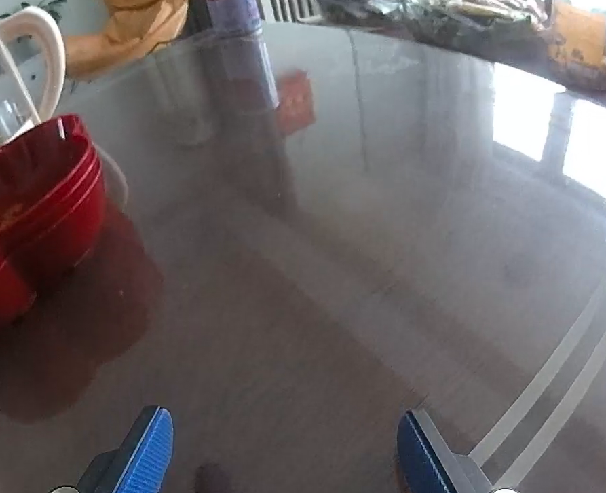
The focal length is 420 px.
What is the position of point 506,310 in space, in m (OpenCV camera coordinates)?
(0.081, 0.023, 0.151)

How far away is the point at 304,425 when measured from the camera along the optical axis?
13.0 cm

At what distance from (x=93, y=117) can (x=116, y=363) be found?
1.134ft

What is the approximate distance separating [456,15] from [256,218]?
1.649ft

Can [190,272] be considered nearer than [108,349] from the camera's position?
No

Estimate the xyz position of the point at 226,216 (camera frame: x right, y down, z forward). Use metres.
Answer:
(-0.041, -0.017, 0.222)

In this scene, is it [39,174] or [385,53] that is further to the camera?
[385,53]

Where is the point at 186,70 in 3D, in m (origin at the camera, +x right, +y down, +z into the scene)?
(-0.131, -0.211, 0.449)

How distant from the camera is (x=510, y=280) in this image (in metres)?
0.162

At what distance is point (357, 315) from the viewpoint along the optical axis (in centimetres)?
16.1

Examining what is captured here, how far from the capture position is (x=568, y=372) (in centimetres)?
12.7

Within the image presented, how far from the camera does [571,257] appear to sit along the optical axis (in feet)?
0.545

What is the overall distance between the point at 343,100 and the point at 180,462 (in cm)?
27.2

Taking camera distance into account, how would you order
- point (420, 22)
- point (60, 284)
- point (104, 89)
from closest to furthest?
point (60, 284) → point (104, 89) → point (420, 22)

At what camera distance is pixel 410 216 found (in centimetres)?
19.9

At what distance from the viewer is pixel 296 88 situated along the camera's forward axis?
13.46 inches

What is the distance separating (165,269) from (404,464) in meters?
0.146

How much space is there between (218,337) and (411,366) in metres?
0.076

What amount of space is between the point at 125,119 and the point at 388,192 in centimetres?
28.2

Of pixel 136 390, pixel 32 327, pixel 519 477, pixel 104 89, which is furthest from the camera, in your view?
pixel 104 89

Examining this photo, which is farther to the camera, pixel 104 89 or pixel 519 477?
pixel 104 89

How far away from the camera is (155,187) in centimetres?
26.1

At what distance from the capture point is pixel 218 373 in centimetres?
15.0
